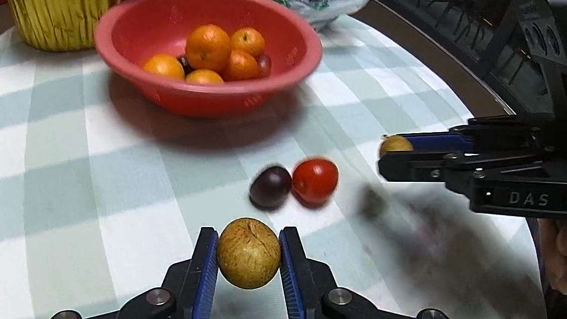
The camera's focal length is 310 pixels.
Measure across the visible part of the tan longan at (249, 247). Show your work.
Actual size ≈ 2.7 cm
Edges: (249, 217), (249, 290)
Size in pixels = 290 - 217 = 73 px
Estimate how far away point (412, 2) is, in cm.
221.7
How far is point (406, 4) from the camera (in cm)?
222.0
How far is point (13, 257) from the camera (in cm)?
14.6
